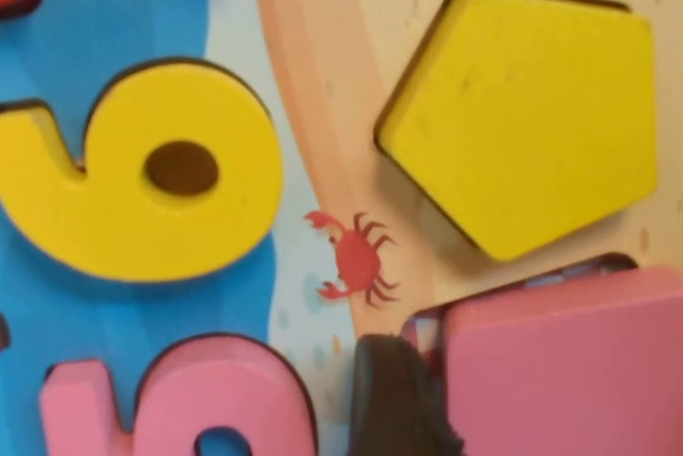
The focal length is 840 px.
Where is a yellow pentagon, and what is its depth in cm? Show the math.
Location: (525, 110)
Opposite edges: (416, 53), (654, 186)
Span in pixels = sqrt((654 - 416)^2 + (186 - 53)^2) = 273 px
True span ≈ 3.5 cm
Distance = focal length * true span / span in pixels = 840 * 3.5 / 273 = 10.8 cm
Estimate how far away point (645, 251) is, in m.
0.118
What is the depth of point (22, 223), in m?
0.110
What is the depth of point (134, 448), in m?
0.118
